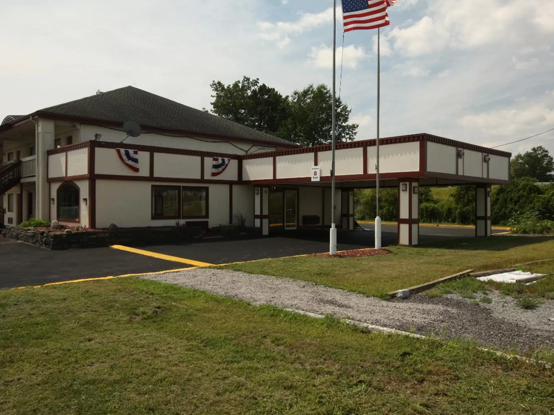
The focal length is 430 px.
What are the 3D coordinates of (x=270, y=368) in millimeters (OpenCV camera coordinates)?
(-65, 1645, 4410)

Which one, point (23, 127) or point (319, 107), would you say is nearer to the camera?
point (23, 127)

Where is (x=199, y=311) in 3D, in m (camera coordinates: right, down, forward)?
(-1.19, 1.60, 6.68)

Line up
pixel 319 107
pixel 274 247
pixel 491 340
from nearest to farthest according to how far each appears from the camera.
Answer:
pixel 491 340
pixel 274 247
pixel 319 107

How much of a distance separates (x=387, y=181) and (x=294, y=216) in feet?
21.5

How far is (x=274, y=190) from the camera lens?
1004 inches

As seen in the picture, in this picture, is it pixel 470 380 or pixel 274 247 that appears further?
pixel 274 247

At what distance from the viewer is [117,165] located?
19.2m

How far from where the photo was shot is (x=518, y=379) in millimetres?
4028

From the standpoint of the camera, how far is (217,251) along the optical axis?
15.7 meters

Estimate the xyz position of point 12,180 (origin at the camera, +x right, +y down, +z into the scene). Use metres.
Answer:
(-14.81, -1.52, 24.69)

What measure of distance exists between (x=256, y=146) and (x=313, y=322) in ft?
77.6

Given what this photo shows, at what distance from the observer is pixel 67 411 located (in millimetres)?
3565

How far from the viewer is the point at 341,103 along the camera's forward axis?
56366 mm

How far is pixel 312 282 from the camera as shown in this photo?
920 cm

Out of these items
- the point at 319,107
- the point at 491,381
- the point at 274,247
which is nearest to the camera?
the point at 491,381

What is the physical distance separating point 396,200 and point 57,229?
2613 cm

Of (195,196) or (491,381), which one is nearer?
(491,381)

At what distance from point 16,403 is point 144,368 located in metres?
1.12

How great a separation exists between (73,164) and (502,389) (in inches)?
772

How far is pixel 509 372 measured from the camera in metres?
4.22

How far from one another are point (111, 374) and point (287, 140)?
48.0 m

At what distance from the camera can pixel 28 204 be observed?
25330 mm
